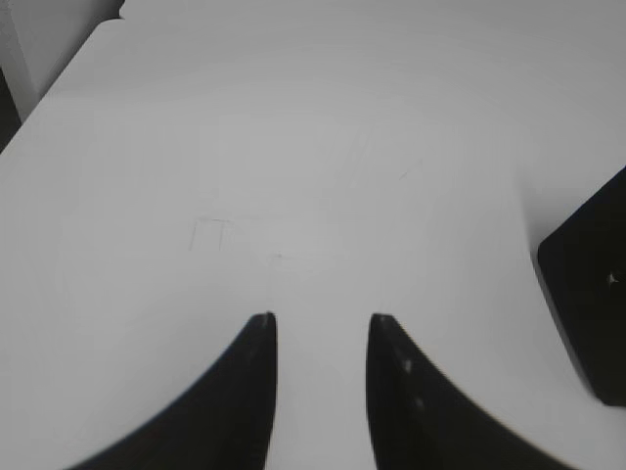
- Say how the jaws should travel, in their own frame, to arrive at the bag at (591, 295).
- 0.184 m right / 0.089 m down / 0.191 m forward
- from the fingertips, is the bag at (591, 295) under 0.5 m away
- Yep
